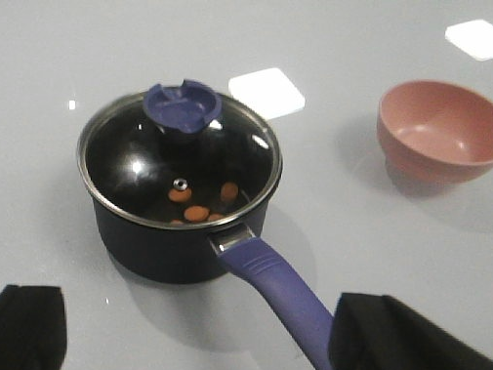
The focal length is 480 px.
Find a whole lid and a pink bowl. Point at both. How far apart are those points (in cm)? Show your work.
Whole lid: at (182, 156), depth ≈ 46.0 cm
Pink bowl: at (442, 134), depth ≈ 54.2 cm
Offset in the image plane ≈ 29.2 cm
Depth offset = 54.2 - 46.0 = 8.2 cm
Straight-line distance = sqrt(offset in the image plane^2 + depth offset^2) = sqrt(29.2^2 + 8.2^2) = 30.3 cm
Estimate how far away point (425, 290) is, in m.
0.43
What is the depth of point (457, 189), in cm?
50.9
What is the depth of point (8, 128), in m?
0.56
